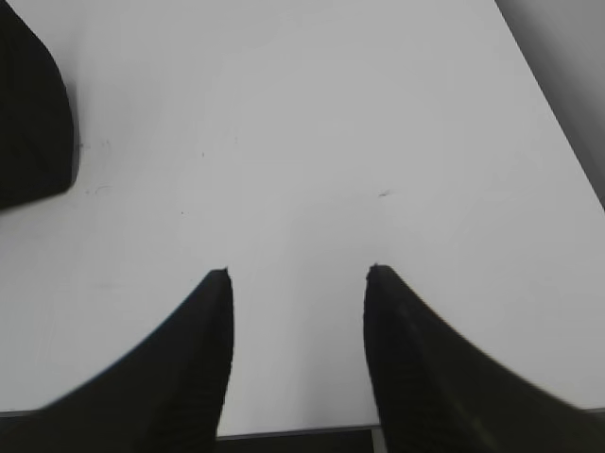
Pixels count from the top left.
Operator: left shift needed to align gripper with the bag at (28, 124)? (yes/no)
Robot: yes
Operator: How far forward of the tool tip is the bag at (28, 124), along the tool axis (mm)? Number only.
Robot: 263
